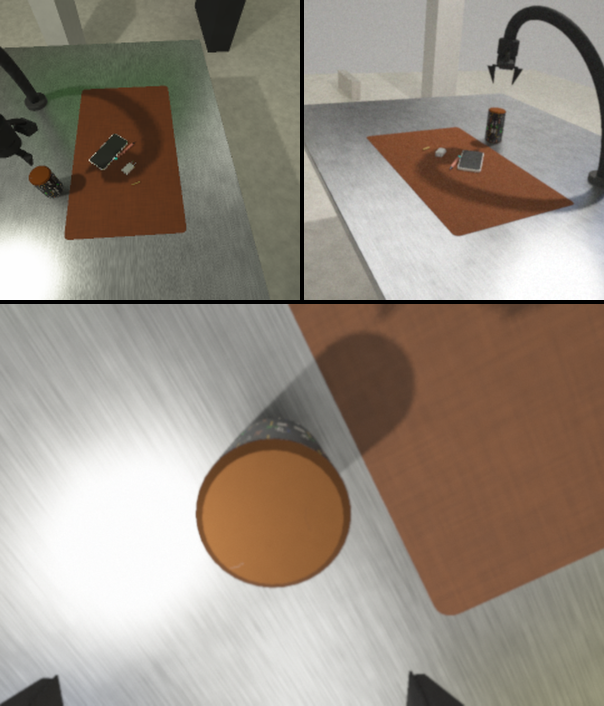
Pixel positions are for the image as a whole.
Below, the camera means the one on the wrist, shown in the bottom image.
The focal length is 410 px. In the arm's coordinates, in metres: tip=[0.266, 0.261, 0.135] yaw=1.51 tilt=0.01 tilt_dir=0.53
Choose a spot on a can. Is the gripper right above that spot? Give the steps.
Can: at (273, 506)
Spot straight below the gripper: (259, 528)
Error right in the image ~ 0.006 m
Error up in the image ~ 0.009 m
Image right, in the arm's axes = (cos(yaw), sin(yaw)) = (cos(1.51), sin(1.51)) = (0.061, 0.998)
Image up, in the arm's axes = (-sin(yaw), cos(yaw)) = (-0.998, 0.061)
Move = error right * image right + error up * image up = 0.006 * (0.061, 0.998) + 0.009 * (-0.998, 0.061) = (-0.009, 0.007) m
New position = tip + move = (0.266, 0.261) + (-0.009, 0.007) = (0.257, 0.268) m
Length of the move = sqrt((-0.009)**2 + 0.007**2) = 0.011 m
Lined up (within 0.02 m)? 0.011 < 0.02, so yes
